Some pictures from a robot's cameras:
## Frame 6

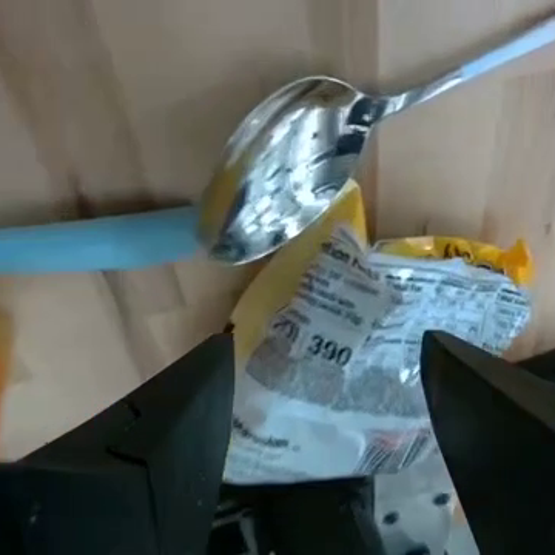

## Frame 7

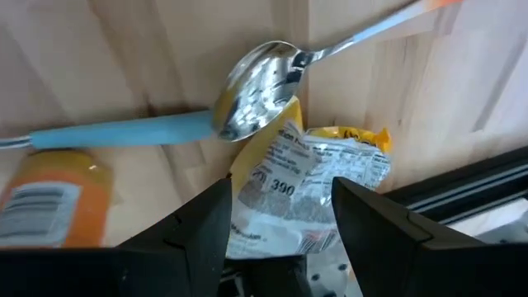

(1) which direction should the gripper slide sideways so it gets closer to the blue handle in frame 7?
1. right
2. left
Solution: 2
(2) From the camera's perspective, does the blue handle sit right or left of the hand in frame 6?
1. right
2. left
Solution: 2
